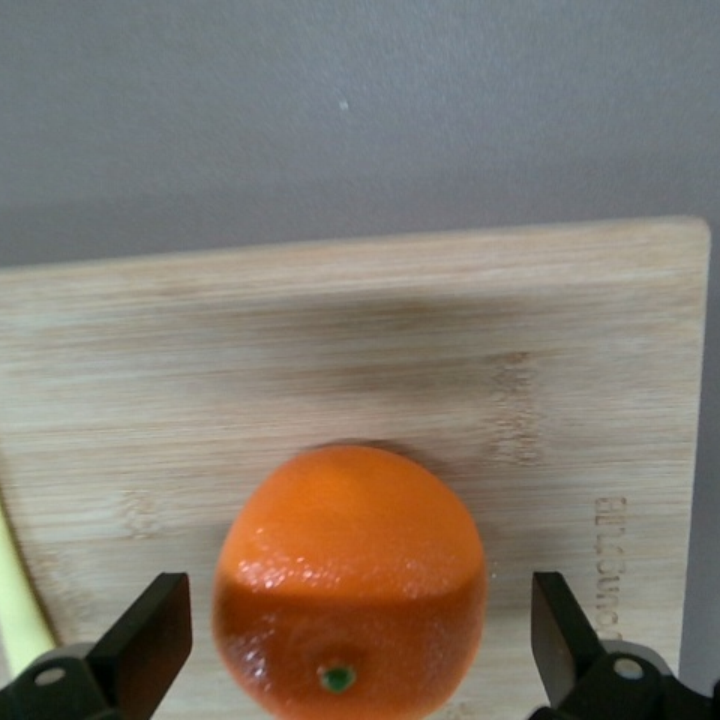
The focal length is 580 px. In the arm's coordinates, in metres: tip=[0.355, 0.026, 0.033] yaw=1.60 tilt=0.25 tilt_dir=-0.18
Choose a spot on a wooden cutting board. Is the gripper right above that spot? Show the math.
Wooden cutting board: at (365, 390)
Going straight down, the gripper lands at: (362, 586)
Error right in the picture ~ 0.000 m
Error up in the picture ~ 0.049 m
Picture right, in the arm's axes = (cos(yaw), sin(yaw)) = (cos(1.60), sin(1.60)) = (-0.029, 1.000)
Picture up, in the arm's axes = (-sin(yaw), cos(yaw)) = (-1.000, -0.029)
Move = error right * picture right + error up * picture up = 0.000 * (-0.029, 1.000) + 0.049 * (-1.000, -0.029) = (-0.049, -0.001) m
New position = tip + move = (0.355, 0.026) + (-0.049, -0.001) = (0.306, 0.025) m
Distance to move = sqrt((-0.049)**2 + (-0.001)**2) = 0.049 m
Lined up (within 0.02 m)? 0.049 >= 0.02, so no
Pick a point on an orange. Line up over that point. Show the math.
Orange: at (350, 578)
Going straight down, the gripper lands at: (362, 586)
Error right in the picture ~ 0.002 m
Error up in the picture ~ 0.023 m
Picture right, in the arm's axes = (cos(yaw), sin(yaw)) = (cos(1.60), sin(1.60)) = (-0.029, 1.000)
Picture up, in the arm's axes = (-sin(yaw), cos(yaw)) = (-1.000, -0.029)
Move = error right * picture right + error up * picture up = 0.002 * (-0.029, 1.000) + 0.023 * (-1.000, -0.029) = (-0.023, 0.001) m
New position = tip + move = (0.355, 0.026) + (-0.023, 0.001) = (0.332, 0.027) m
Distance to move = sqrt((-0.023)**2 + 0.001**2) = 0.023 m
Lined up already (within 0.02 m)? 0.023 >= 0.02, so no
